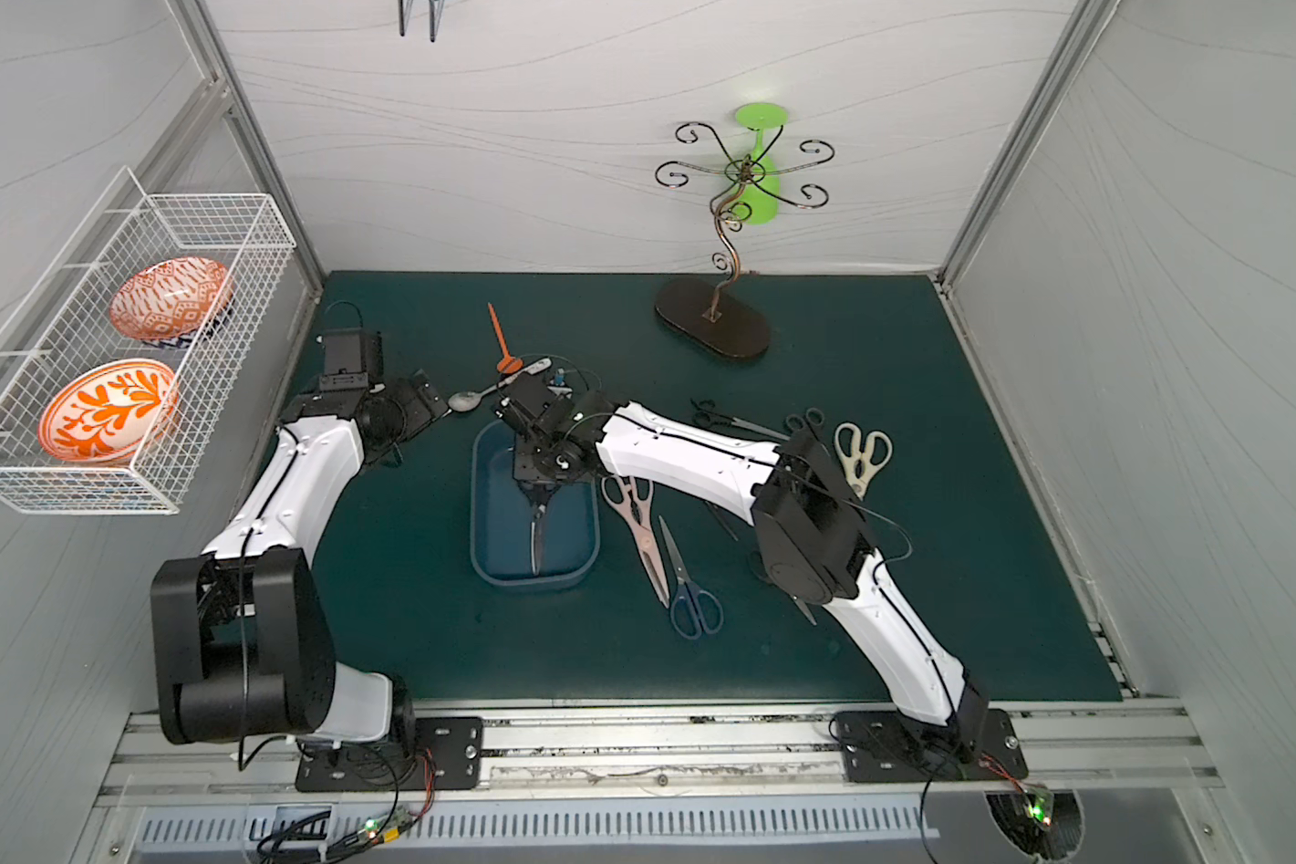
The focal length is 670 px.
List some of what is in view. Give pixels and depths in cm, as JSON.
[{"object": "black metal tree stand", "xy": [723, 320], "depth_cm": 115.1}, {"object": "white wire basket", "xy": [108, 388], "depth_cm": 64.6}, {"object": "blue handled scissors", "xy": [696, 609], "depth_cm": 84.9}]
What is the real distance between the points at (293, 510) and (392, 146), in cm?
70.4
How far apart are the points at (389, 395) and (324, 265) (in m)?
0.549
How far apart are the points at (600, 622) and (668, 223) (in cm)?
66.9
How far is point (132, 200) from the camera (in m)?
0.762
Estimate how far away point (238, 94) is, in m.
0.962
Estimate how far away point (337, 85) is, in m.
0.974
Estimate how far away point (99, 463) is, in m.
0.574
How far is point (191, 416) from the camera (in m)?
0.623
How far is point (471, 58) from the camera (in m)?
0.951
